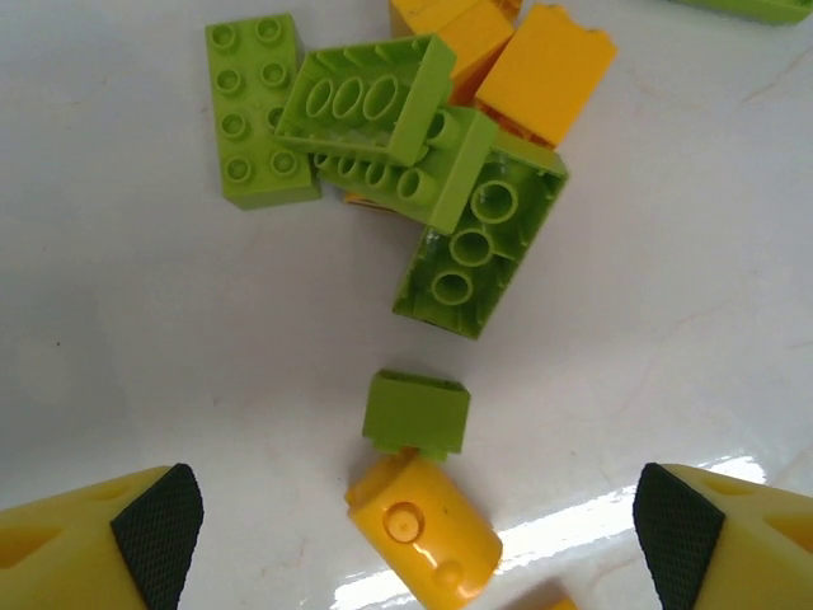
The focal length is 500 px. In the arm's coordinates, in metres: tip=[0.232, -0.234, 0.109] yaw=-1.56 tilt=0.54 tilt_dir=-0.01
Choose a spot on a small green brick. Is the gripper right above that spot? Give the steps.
Small green brick: at (416, 412)
Spot straight below the gripper: (413, 434)
Error right in the image ≈ 0.001 m
Error up in the image ≈ 0.007 m
Image right, in the arm's axes = (cos(yaw), sin(yaw)) = (cos(-1.56), sin(-1.56)) = (0.011, -1.000)
Image up, in the arm's axes = (-sin(yaw), cos(yaw)) = (1.000, 0.011)
Move = error right × image right + error up × image up = 0.001 × (0.011, -1.000) + 0.007 × (1.000, 0.011) = (0.007, -0.001) m
Target = tip + move = (0.232, -0.234) + (0.007, -0.001) = (0.239, -0.235) m
Length of the move = √(0.007² + (-0.001)²) = 0.007 m
Lined up (within 0.02 m)? 0.007 < 0.02, so yes
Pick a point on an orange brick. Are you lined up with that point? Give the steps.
Orange brick: at (423, 526)
Spot straight below the gripper: (413, 434)
Error right in the image ≈ 0.003 m
Error up in the image ≈ -0.029 m
Image right, in the arm's axes = (cos(yaw), sin(yaw)) = (cos(-1.56), sin(-1.56)) = (0.011, -1.000)
Image up, in the arm's axes = (-sin(yaw), cos(yaw)) = (1.000, 0.011)
Move = error right × image right + error up × image up = 0.003 × (0.011, -1.000) + (-0.029) × (1.000, 0.011) = (-0.029, -0.003) m
Target = tip + move = (0.232, -0.234) + (-0.029, -0.003) = (0.203, -0.237) m
Length of the move = √((-0.029)² + (-0.003)²) = 0.029 m
Lined up (within 0.02 m)? 0.029 ≥ 0.02, so no
